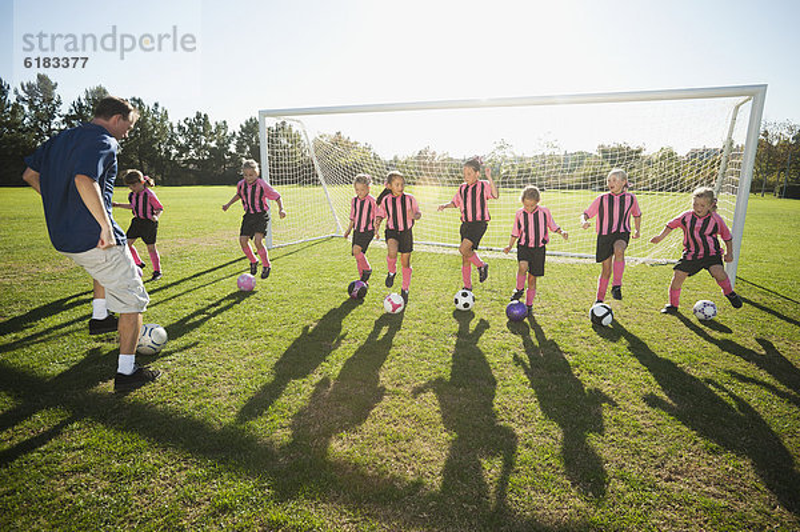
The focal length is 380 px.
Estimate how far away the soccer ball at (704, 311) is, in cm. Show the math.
Opposite edges: (692, 310), (717, 310)
Actual size ~ 28.6 cm
Size in the image = 717 - 692 = 25 px
Distance from the camera = focal length * actual size / size in the image = 380 * 28.6 / 25 = 434.7 cm
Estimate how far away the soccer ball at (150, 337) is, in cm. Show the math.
Opposite edges: (152, 323), (152, 355)
Actual size ~ 29.9 cm
Size in the image = 355 - 323 = 32 px
Distance from the camera = focal length * actual size / size in the image = 380 * 29.9 / 32 = 355.1 cm
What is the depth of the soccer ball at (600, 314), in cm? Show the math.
Opposite edges: (589, 314), (613, 314)
Actual size ~ 27.4 cm
Size in the image = 613 - 589 = 24 px
Distance from the camera = focal length * actual size / size in the image = 380 * 27.4 / 24 = 433.8 cm
